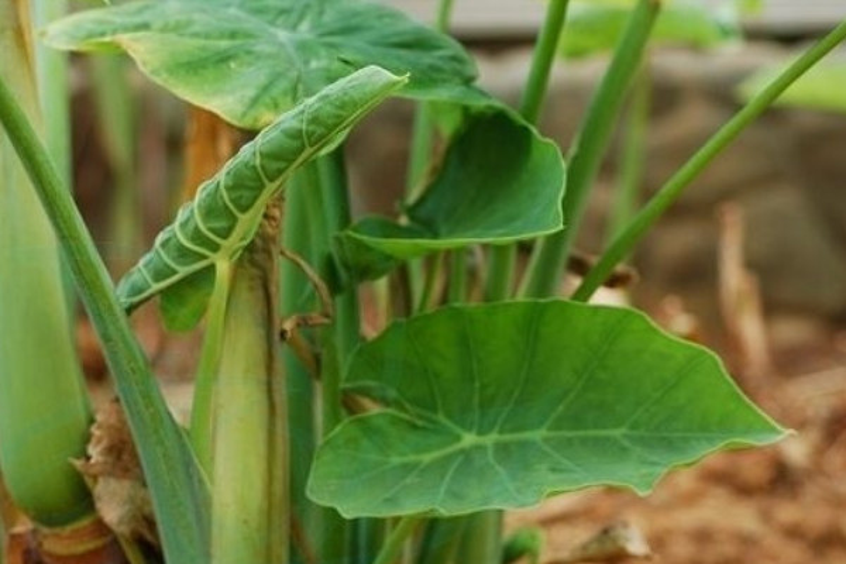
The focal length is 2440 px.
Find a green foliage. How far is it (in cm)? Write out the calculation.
Pixel: (525, 408)
Opposite edges: (322, 446), (732, 387)
Size in pixels = √((732 - 322)² + (446 - 387)²) = 414 px
Physical size ≈ 28.0 cm
Distance from the camera = focal length × physical size / size in pixels = 2440 × 28.0 / 414 = 165.0 cm
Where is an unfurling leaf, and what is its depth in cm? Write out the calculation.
Pixel: (250, 191)
Opposite edges: (129, 309), (377, 66)
Size in pixels = √((377 - 129)² + (309 - 66)²) = 347 px
Physical size ≈ 21.2 cm
Distance from the camera = focal length × physical size / size in pixels = 2440 × 21.2 / 347 = 149.1 cm
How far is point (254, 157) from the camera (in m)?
1.47
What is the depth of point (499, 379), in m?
1.69
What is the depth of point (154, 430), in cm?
158.5
